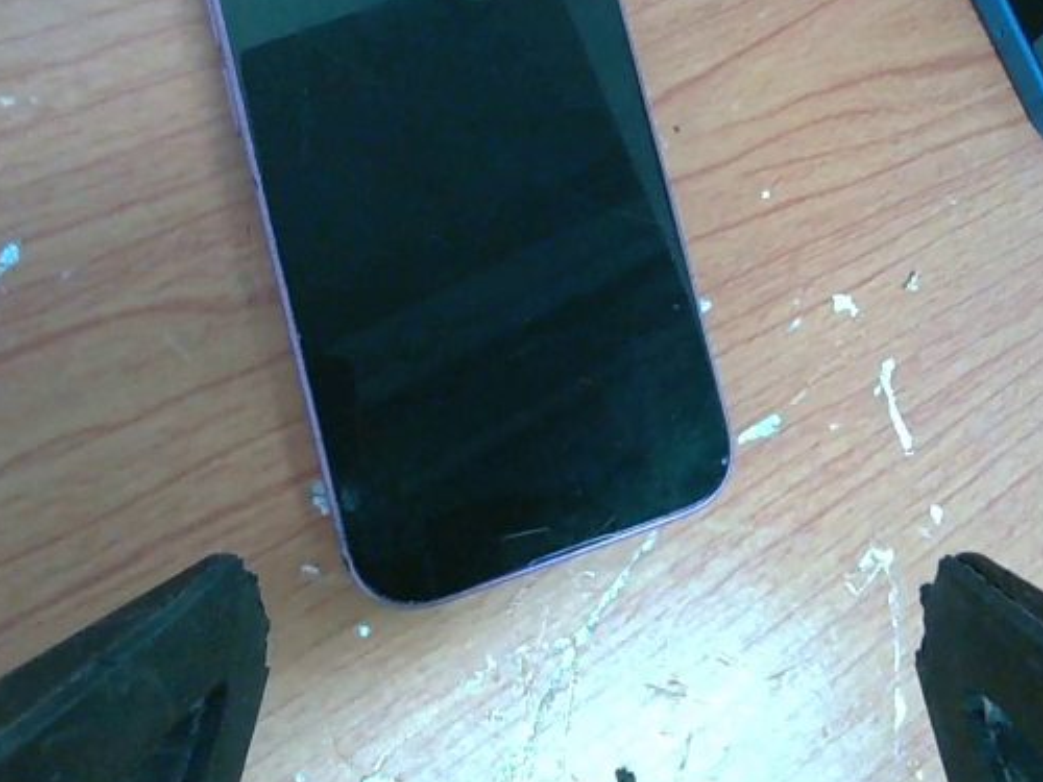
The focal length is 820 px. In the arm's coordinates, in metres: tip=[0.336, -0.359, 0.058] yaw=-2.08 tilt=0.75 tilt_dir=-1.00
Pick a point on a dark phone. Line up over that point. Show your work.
Dark phone: pixel (443, 111)
Going straight down, the gripper lands at: (495, 572)
Error right in the image ≈ -0.012 m
Error up in the image ≈ 0.076 m
Image right, in the arm's axes = (cos(yaw), sin(yaw)) = (cos(-2.08), sin(-2.08)) = (-0.487, -0.873)
Image up, in the arm's axes = (-sin(yaw), cos(yaw)) = (0.873, -0.487)
Move = error right · image right + error up · image up = -0.012 · (-0.487, -0.873) + 0.076 · (0.873, -0.487) = (0.072, -0.027) m
New position = tip + move = (0.336, -0.359) + (0.072, -0.027) = (0.408, -0.386) m
Distance to move = √(0.072² + (-0.027)²) = 0.077 m
Lined up to begin with (within 0.02 m)? 0.077 ≥ 0.02, so no
